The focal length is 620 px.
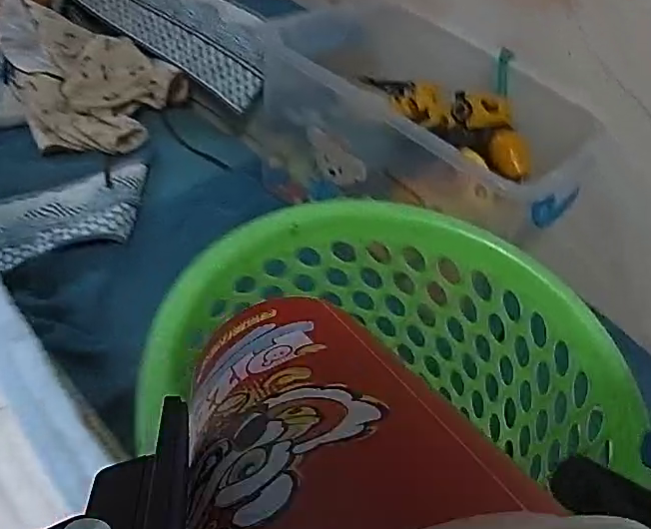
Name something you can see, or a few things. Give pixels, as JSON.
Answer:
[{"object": "red cup", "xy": [340, 483]}]

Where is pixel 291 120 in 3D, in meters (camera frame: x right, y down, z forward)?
(-0.044, -0.198, 0.830)

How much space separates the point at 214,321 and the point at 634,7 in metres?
0.729

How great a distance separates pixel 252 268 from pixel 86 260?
48.3 centimetres

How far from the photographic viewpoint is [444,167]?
26.94 inches

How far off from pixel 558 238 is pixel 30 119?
866 mm

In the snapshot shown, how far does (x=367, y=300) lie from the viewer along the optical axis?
40.3 centimetres

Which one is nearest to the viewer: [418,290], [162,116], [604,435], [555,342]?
[604,435]

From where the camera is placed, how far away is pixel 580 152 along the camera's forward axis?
0.711 m

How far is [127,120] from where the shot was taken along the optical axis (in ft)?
3.063

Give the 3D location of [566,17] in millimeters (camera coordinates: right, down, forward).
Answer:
(357, -343, 781)

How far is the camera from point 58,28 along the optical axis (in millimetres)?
963

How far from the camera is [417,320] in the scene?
0.413m

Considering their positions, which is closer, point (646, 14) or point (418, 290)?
point (418, 290)

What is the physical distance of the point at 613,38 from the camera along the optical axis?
74.8 centimetres

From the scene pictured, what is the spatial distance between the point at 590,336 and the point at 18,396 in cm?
31.4

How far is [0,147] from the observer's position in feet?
2.843
